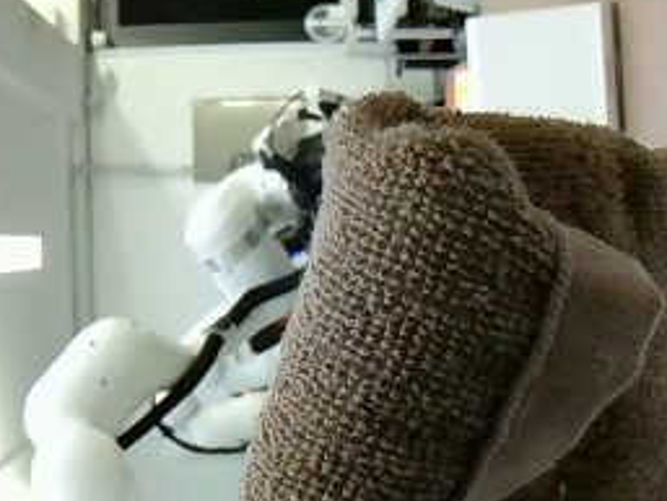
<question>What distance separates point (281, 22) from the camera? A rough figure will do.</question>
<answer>Looks like 576 cm.</answer>
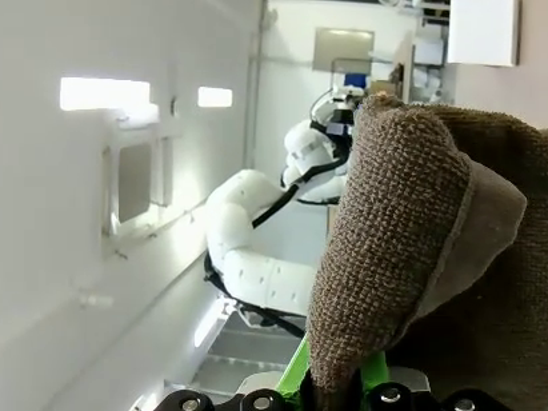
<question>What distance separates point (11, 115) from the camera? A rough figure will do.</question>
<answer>Looks like 207 cm.</answer>
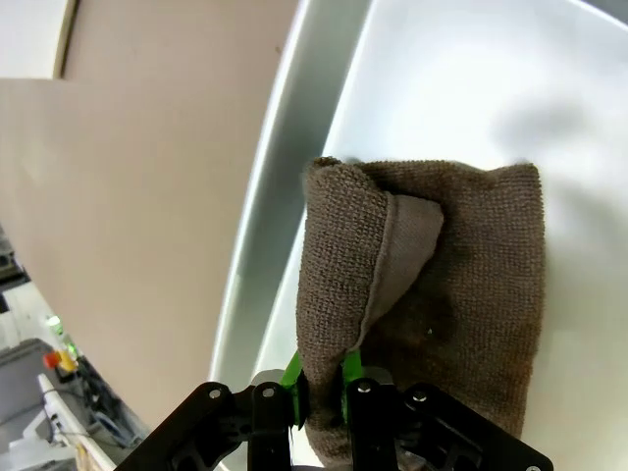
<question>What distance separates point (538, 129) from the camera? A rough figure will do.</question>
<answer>Looks like 11 cm.</answer>
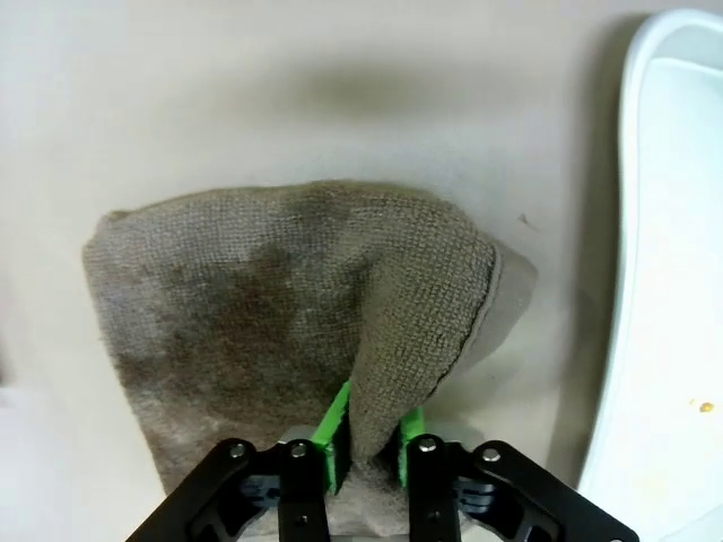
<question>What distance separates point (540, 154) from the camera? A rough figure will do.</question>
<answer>Looks like 13 cm.</answer>
